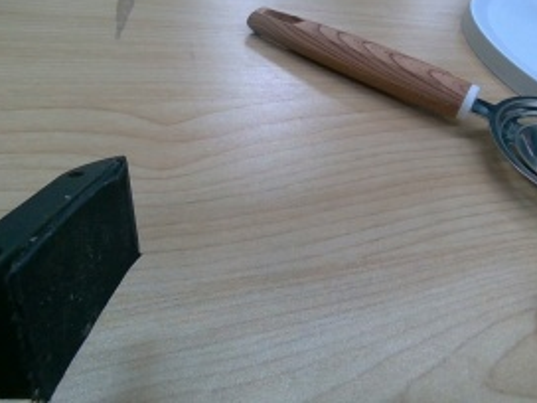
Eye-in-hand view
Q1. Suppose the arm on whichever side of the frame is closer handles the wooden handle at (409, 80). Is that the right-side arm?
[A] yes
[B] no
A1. [A]

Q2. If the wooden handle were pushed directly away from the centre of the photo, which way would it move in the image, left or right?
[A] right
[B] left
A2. [A]

